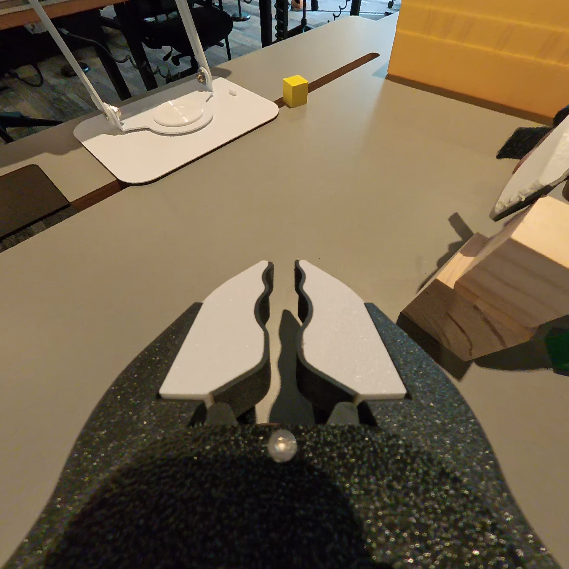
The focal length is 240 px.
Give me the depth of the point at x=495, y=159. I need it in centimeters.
~27.1 centimeters

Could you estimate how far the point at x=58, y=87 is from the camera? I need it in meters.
~2.090 meters

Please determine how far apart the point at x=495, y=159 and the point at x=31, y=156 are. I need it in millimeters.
~532 millimeters

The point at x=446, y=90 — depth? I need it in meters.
~0.355 meters

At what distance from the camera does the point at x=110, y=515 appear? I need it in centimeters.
~4.1 centimeters

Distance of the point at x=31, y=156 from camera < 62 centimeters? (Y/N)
Y

